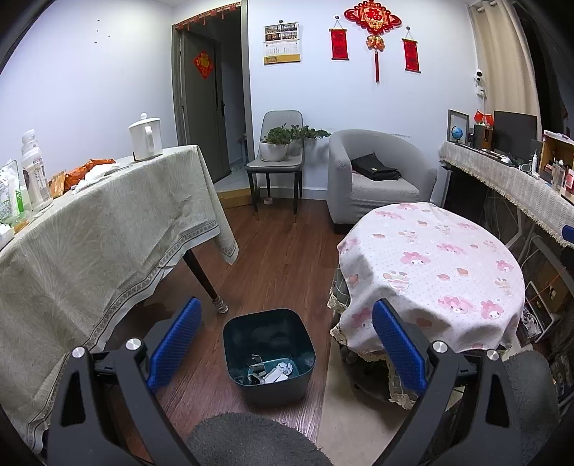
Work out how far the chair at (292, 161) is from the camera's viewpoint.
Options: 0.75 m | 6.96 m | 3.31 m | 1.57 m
1.57 m
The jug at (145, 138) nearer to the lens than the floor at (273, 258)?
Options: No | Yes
Yes
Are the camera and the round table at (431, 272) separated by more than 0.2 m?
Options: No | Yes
Yes
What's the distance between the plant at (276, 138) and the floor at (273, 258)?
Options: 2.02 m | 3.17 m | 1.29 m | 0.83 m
0.83 m
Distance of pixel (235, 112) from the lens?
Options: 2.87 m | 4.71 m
2.87 m
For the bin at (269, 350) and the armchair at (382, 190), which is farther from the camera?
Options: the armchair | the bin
the armchair
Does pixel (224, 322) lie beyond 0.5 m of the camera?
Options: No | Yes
Yes
